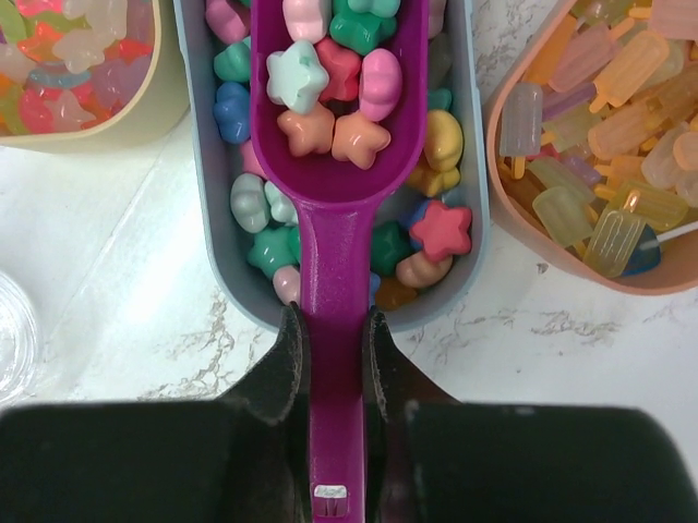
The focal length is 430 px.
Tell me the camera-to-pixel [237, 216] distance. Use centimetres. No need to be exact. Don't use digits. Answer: Seventeen centimetres.
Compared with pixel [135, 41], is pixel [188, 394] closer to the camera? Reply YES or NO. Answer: NO.
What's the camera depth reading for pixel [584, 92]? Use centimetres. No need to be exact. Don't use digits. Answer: Seventeen centimetres.
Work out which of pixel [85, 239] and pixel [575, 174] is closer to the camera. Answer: Pixel [575, 174].
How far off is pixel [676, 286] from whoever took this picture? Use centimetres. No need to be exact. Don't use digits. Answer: Fifteen centimetres.
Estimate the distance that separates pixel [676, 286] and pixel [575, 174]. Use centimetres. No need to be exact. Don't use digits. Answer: Five centimetres.
